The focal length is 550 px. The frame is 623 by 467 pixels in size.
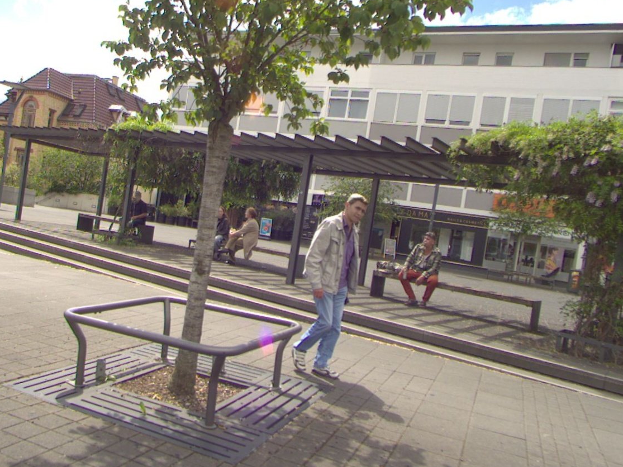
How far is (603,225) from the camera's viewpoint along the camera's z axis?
25.9ft

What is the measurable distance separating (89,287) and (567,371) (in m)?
6.63

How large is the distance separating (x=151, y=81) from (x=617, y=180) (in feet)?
18.8

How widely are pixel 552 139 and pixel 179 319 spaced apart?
17.5 ft

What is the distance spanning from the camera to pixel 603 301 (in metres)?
7.74

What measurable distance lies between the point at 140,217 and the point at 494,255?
22.9 metres

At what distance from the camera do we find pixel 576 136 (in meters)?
7.63

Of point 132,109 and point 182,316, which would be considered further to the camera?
point 132,109

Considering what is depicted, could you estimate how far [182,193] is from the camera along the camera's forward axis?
54.3ft

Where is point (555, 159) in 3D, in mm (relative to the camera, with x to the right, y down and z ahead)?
(3117, -926, 7654)

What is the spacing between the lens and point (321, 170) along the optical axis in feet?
44.3

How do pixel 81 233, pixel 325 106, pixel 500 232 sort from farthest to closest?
pixel 500 232 > pixel 81 233 > pixel 325 106

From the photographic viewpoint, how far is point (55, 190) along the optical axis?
3551cm

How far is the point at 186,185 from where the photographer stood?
54.8 feet

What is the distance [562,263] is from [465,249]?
193 inches

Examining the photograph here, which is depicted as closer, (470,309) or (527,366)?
(527,366)

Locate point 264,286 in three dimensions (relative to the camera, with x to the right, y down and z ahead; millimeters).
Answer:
(-825, 868, 9284)

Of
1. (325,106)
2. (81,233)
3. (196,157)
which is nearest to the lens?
(325,106)

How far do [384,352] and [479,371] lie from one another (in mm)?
1066

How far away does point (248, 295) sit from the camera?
8.97m

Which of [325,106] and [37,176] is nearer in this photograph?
[325,106]

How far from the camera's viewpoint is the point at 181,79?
4.28 m

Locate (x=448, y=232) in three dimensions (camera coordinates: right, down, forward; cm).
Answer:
(788, -7, 3376)
